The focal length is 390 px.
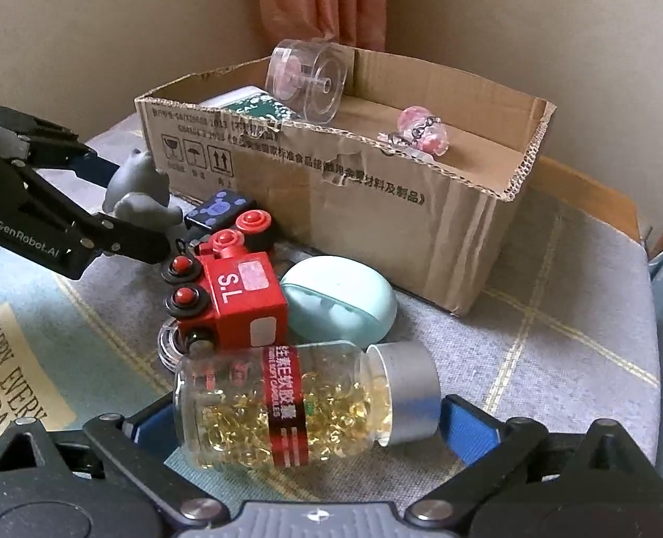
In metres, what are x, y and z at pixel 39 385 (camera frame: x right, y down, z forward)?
(-0.155, 0.058, 0.157)

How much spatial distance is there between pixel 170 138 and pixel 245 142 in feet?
0.240

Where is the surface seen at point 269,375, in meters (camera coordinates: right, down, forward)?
(-0.019, 0.032, 0.115)

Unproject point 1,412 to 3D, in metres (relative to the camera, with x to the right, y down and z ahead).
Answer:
(-0.175, 0.071, 0.141)

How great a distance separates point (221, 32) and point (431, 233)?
69.9 cm

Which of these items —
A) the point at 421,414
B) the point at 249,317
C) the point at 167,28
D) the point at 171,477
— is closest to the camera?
the point at 171,477

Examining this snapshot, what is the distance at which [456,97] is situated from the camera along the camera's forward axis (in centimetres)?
35.5

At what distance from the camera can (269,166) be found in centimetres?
20.9

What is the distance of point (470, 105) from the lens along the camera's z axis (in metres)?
0.351

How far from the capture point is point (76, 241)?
14.7 centimetres

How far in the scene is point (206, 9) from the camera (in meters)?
0.591

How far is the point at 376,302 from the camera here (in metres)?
0.183

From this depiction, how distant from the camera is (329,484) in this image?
0.454ft

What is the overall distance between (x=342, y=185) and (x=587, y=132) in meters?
0.798

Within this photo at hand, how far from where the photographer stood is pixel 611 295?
0.224 m

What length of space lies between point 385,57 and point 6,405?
43.6 cm

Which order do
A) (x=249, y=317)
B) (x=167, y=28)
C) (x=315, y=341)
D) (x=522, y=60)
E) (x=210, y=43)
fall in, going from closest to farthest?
(x=249, y=317) → (x=315, y=341) → (x=167, y=28) → (x=210, y=43) → (x=522, y=60)

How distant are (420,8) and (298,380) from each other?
3.133 ft

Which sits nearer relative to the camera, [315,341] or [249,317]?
[249,317]

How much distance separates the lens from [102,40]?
476 millimetres

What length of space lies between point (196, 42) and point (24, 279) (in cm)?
59.5

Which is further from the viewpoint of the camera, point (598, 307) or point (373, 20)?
point (373, 20)
